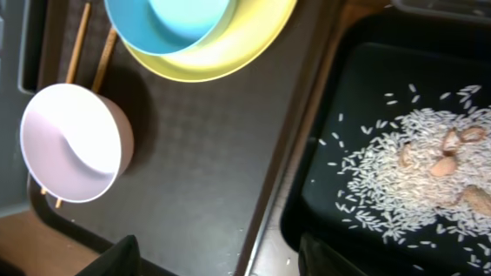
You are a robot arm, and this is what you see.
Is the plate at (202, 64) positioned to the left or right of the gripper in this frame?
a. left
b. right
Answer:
a
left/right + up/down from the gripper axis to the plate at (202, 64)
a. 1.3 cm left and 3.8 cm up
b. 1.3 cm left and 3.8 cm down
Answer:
a
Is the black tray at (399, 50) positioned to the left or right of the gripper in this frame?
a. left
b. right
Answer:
b
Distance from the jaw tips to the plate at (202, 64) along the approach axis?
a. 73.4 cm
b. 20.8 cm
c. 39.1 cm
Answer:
b
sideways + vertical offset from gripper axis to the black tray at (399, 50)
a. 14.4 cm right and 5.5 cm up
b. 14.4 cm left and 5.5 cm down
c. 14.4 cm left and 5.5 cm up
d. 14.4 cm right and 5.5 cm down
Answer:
a
